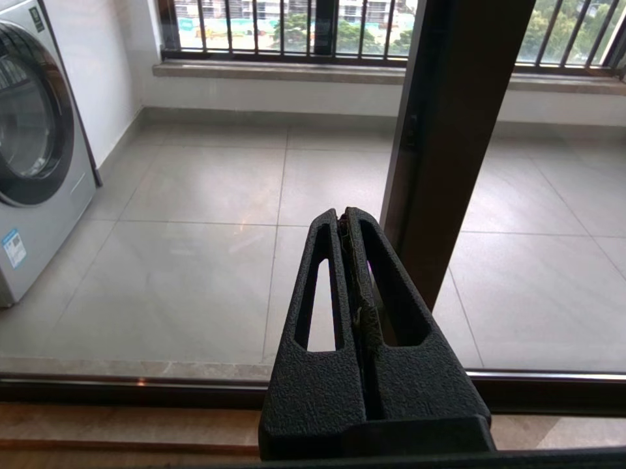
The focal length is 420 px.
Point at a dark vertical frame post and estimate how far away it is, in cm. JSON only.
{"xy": [456, 75], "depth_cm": 50.1}
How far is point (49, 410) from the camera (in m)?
1.014
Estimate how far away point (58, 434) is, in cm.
95.6
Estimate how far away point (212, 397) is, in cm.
102.9
